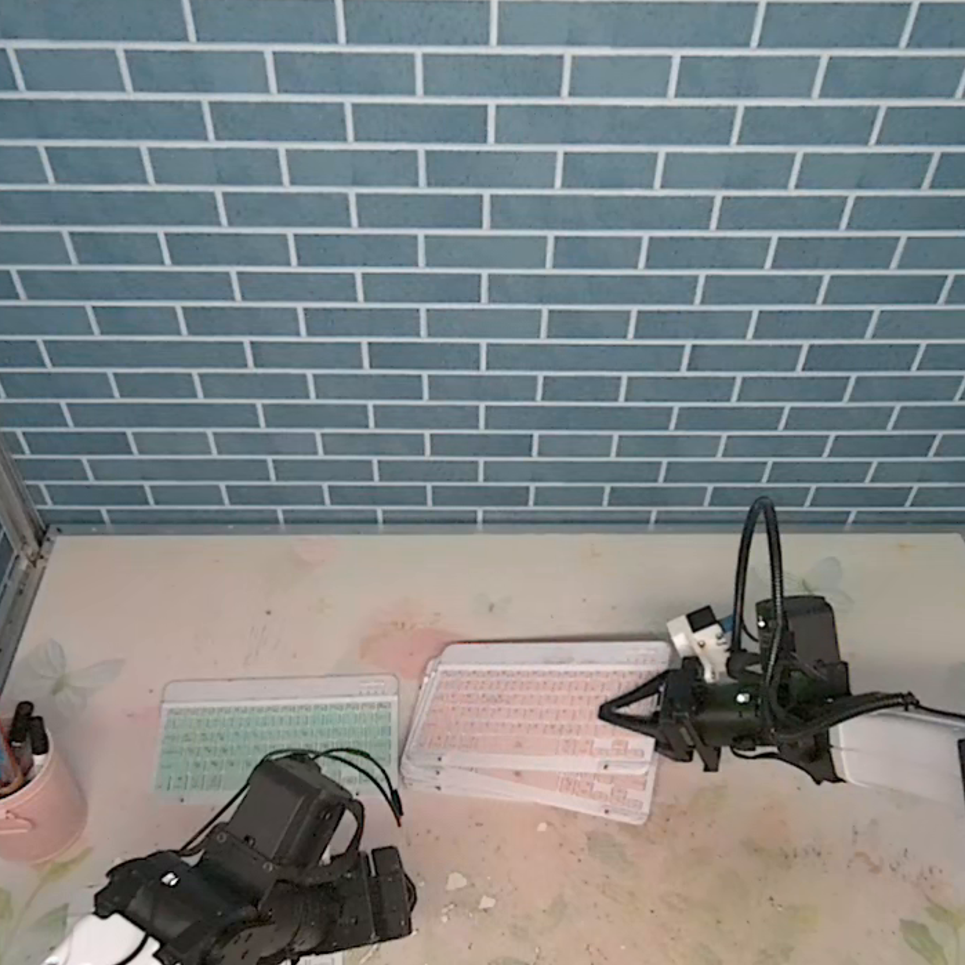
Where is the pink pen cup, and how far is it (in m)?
(43, 819), 0.907 m
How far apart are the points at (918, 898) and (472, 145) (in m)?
0.80
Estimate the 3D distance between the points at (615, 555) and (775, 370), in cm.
28.1
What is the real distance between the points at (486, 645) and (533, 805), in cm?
18.3
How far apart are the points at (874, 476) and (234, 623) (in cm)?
77.5
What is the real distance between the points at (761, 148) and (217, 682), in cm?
74.8
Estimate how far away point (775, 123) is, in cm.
89.9
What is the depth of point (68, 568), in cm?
120.6
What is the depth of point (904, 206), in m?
0.96
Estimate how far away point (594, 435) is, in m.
1.17
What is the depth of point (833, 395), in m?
1.12
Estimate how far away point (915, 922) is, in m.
0.93
